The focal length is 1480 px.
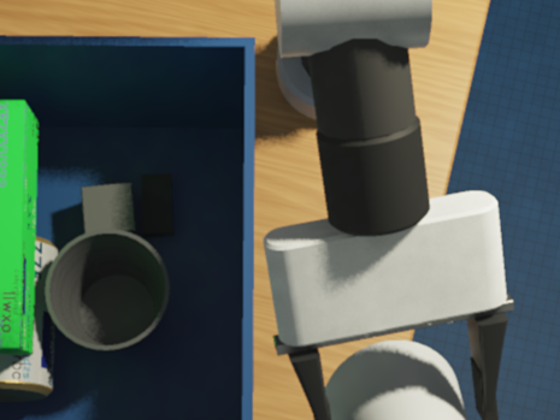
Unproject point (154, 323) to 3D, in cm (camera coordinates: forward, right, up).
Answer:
(101.6, -8.6, -7.8)

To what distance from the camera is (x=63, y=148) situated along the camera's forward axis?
1.130 metres

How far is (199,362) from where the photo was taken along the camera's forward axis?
1.088 metres

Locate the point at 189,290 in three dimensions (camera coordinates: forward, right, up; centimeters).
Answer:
(110.2, -6.7, -6.0)

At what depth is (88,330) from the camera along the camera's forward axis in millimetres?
1089

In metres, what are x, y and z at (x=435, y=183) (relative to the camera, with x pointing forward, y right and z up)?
(1.131, 0.119, 0.020)

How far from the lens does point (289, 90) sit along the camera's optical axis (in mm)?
1117

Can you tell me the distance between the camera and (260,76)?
3.779ft

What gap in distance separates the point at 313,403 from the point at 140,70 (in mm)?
333

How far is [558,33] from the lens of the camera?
2105 mm

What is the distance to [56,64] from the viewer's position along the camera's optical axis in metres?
1.008

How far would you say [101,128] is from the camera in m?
1.135

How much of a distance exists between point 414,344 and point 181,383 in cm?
28.8

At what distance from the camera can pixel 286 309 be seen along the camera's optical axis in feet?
2.479
